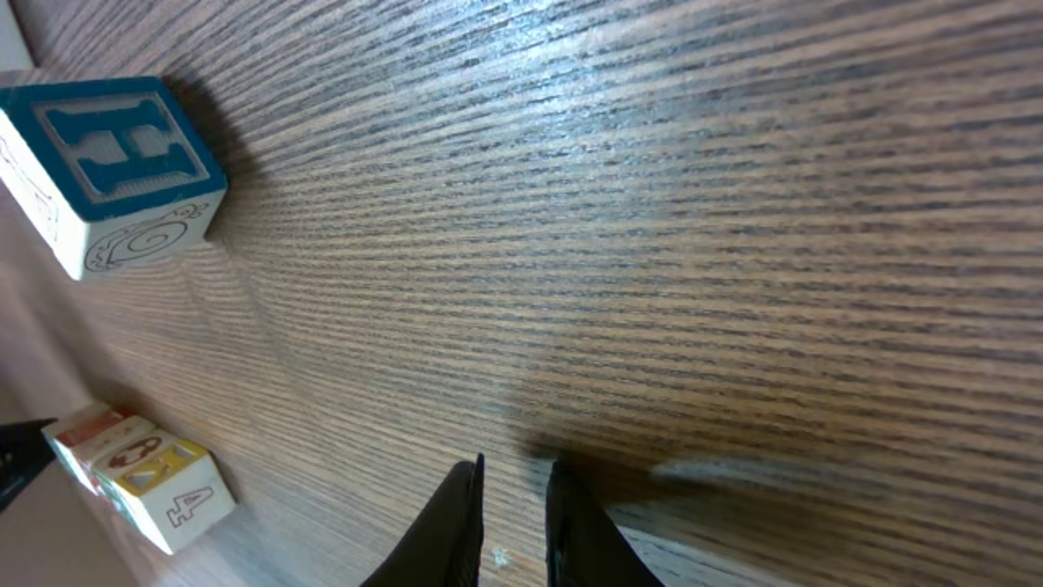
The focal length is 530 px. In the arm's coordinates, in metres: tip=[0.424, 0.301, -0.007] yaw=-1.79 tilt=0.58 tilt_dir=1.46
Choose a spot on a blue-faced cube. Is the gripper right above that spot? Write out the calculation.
Blue-faced cube: at (110, 172)
Spot straight below the gripper: (533, 464)
Error right in the image ≈ -0.087 m
Error up in the image ≈ 0.047 m
Image right, in the arm's axes = (cos(yaw), sin(yaw)) = (cos(-1.79), sin(-1.79)) = (-0.217, -0.976)
Image up, in the arm's axes = (-sin(yaw), cos(yaw)) = (0.976, -0.217)
Move = error right × image right + error up × image up = -0.087 × (-0.217, -0.976) + 0.047 × (0.976, -0.217) = (0.065, 0.075) m
Target = tip + move = (0.424, 0.301) + (0.065, 0.075) = (0.489, 0.376) m
Length of the move = √(0.065² + 0.075²) = 0.099 m
Lined up (within 0.02 m)? 0.099 ≥ 0.02, so no
